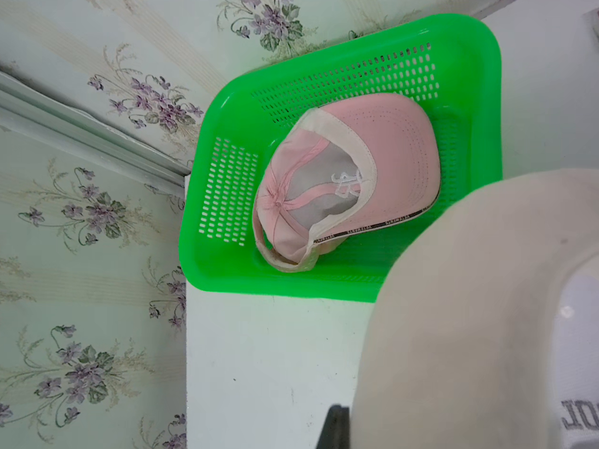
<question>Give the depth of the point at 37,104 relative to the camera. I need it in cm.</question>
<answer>49.9</answer>
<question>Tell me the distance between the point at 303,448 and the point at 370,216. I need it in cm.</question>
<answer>26.7</answer>
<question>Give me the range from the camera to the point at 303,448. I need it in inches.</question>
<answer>14.7</answer>
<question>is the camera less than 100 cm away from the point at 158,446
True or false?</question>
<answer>True</answer>
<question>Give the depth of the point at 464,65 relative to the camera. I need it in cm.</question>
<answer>30.4</answer>
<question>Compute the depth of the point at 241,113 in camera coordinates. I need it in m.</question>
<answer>0.480</answer>
